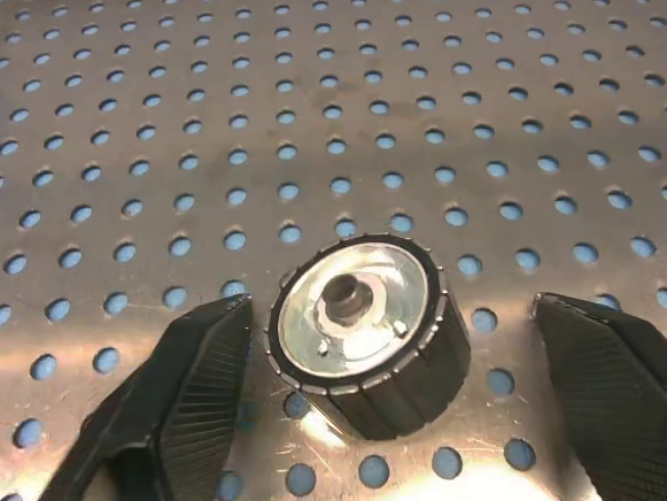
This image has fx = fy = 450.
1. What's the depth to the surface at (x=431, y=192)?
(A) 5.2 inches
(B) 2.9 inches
A
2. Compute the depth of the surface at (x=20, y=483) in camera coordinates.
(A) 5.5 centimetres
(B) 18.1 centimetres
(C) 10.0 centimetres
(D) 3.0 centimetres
C
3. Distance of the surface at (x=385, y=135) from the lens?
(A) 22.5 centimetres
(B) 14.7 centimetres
B
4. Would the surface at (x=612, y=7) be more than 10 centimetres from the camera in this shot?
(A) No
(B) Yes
B
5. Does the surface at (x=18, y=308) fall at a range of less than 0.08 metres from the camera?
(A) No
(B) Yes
A
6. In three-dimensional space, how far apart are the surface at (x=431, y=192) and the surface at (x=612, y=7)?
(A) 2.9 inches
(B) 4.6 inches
B
